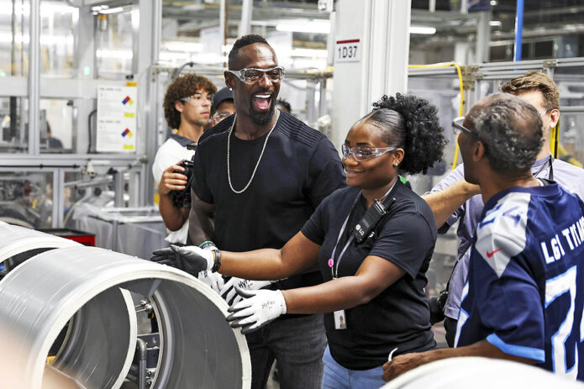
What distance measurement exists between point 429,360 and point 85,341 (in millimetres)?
1038

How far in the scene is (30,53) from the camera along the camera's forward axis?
5395 millimetres

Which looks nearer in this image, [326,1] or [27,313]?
[27,313]

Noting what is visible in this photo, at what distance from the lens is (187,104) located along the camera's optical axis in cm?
411

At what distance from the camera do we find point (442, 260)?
4.78 metres

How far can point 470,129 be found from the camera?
1551 millimetres

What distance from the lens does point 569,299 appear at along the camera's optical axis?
1.47m

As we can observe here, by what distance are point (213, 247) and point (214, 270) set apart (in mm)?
75

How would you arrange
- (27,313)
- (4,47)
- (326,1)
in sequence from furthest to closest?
1. (4,47)
2. (326,1)
3. (27,313)

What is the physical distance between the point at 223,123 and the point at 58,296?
4.21 ft

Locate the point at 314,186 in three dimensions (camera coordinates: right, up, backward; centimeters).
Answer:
(7, 2, -240)

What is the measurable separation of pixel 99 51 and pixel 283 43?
114 inches

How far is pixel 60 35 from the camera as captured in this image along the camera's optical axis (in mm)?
5680

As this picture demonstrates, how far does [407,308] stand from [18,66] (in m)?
4.42

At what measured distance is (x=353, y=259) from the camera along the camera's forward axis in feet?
6.31

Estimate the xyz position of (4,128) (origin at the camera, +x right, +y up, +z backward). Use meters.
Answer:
(-2.09, 0.48, -5.40)

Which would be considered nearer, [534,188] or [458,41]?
[534,188]

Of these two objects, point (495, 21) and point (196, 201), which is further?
point (495, 21)

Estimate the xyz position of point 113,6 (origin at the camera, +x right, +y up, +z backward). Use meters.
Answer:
(-1.39, 1.46, -5.79)

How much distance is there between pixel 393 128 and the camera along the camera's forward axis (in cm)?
201

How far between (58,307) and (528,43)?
1465 centimetres

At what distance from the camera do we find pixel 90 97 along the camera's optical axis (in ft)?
18.6

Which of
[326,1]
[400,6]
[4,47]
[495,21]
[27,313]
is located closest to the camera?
[27,313]
